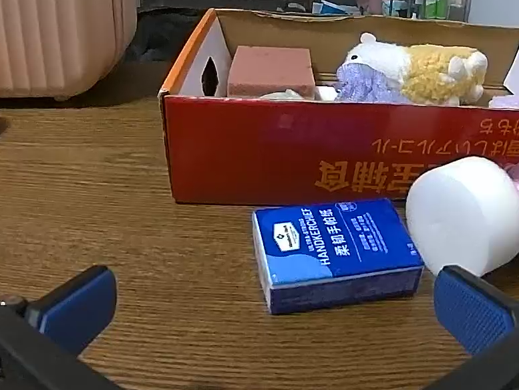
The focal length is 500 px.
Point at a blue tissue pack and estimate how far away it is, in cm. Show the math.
Location: (347, 251)
Edge pixels: (258, 263), (411, 240)
Size in the image = √((411 − 258)² + (263 − 240)²) = 155 px
Real size ≈ 7.4 cm
Distance from the camera = focal length × real size ÷ size in the image = 500 × 7.4 ÷ 155 = 23.9 cm
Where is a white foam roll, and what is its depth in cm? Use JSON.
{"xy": [463, 209], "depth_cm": 22.0}
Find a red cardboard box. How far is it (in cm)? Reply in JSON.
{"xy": [232, 151], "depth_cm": 28.1}
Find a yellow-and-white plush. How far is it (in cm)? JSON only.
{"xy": [429, 73], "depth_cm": 39.9}
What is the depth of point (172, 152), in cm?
28.2
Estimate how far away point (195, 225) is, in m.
0.282
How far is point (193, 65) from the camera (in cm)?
34.0
